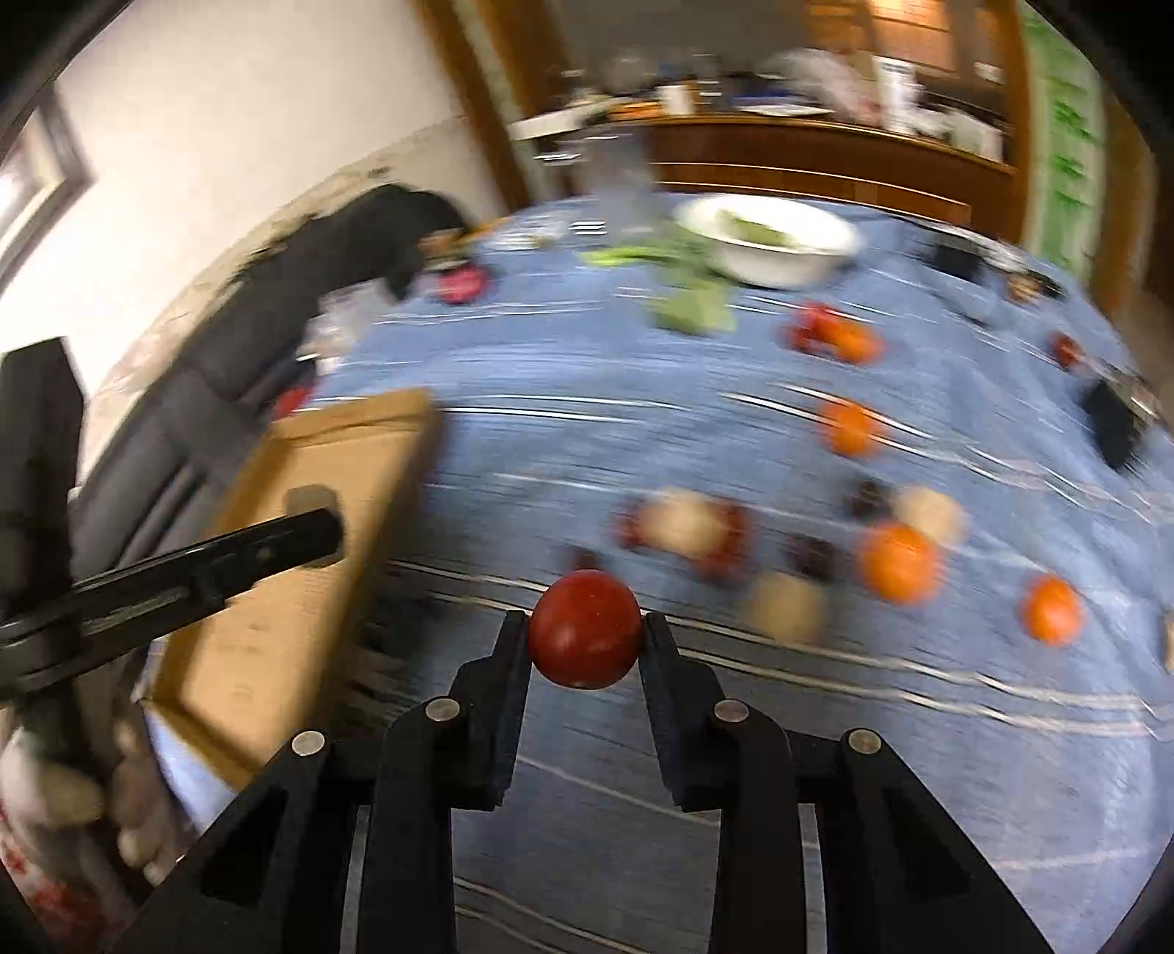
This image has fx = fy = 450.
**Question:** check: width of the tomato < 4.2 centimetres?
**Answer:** Yes.

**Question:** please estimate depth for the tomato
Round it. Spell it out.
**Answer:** Eleven centimetres.

